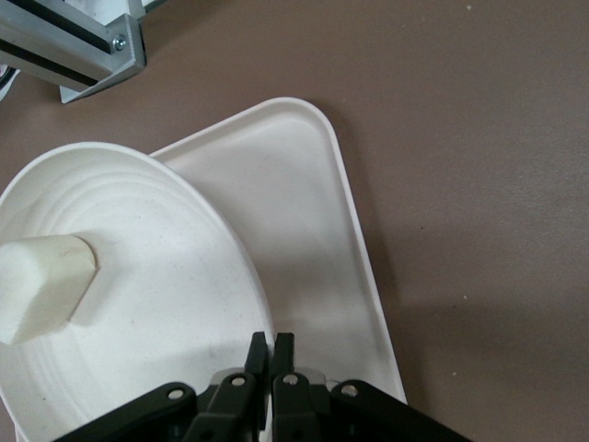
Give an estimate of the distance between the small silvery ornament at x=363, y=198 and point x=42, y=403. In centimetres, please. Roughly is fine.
no small silvery ornament in this image
Find any tray and give the pixel.
x=294, y=212
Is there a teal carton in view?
no
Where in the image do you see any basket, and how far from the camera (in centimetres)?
basket not found
